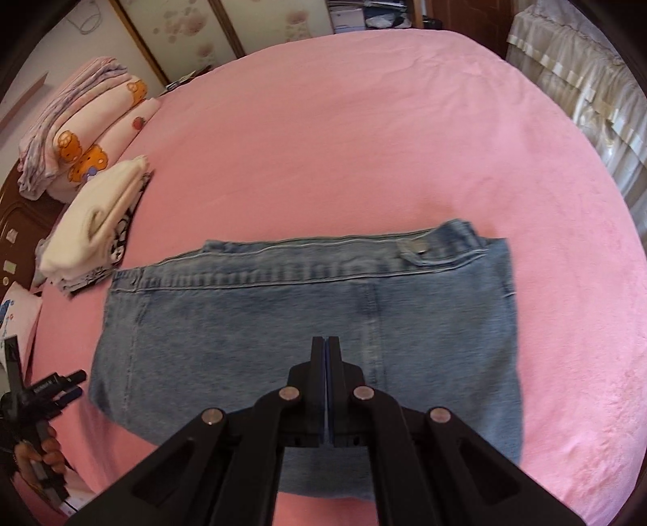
The picture puts the spot at (385, 485) at a depth of 4.1 centimeters.
Going straight from the spot at (357, 375) to the spot at (528, 198) covers 29.4 centimeters.
Of the spot at (146, 414) and the spot at (153, 205), the one sitting further away is the spot at (153, 205).
The depth of the spot at (357, 375) is 9.2 centimeters.
In camera coordinates, the spot at (201, 169) has a depth of 38.0 centimeters.
In camera coordinates, the spot at (528, 198) has a depth of 21.2 centimeters.
